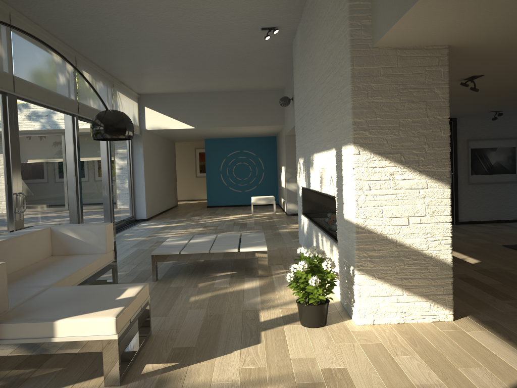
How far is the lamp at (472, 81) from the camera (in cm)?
437.0
